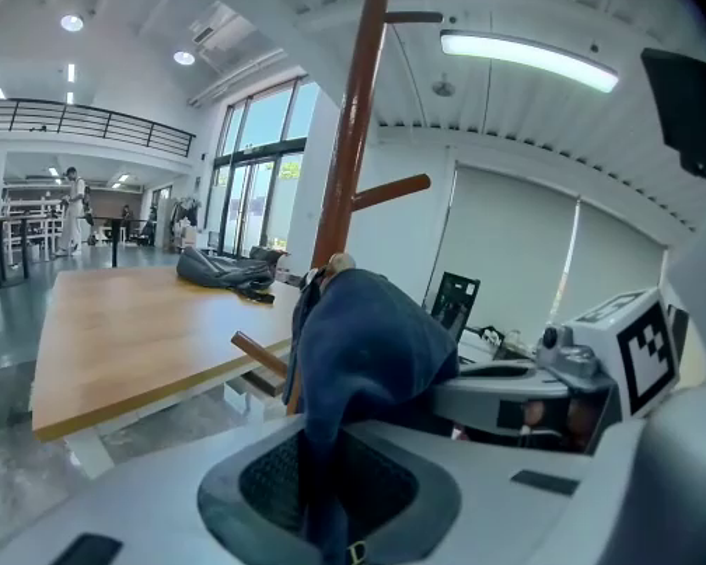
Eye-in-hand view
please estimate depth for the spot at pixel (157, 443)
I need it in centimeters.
That's 60.4 centimeters.
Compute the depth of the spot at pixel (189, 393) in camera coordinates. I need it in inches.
Somewhere near 10.5 inches.
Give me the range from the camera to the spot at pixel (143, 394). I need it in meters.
Roughly 0.185 meters.
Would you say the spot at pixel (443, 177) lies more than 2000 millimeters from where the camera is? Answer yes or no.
yes
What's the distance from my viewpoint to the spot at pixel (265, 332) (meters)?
Its depth is about 0.497 meters.
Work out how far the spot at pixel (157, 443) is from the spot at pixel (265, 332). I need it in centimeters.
101.4 centimeters
